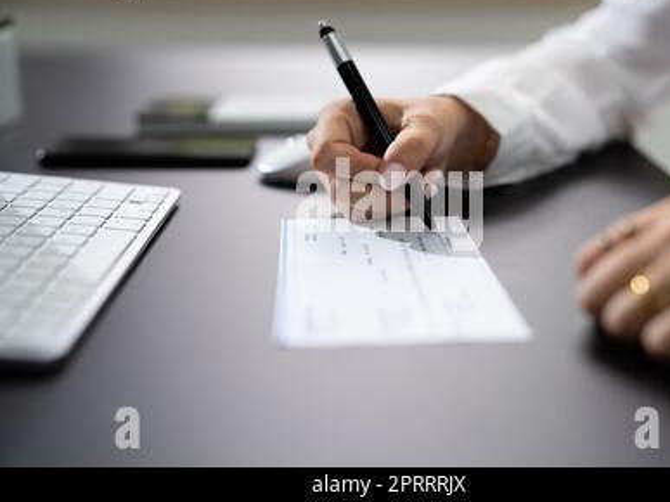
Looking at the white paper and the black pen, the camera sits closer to the white paper.
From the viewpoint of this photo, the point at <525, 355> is 72.0 cm away.
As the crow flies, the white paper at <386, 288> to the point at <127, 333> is 12.7 cm.
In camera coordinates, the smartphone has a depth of 103.6 cm.
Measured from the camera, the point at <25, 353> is 69.8 cm away.
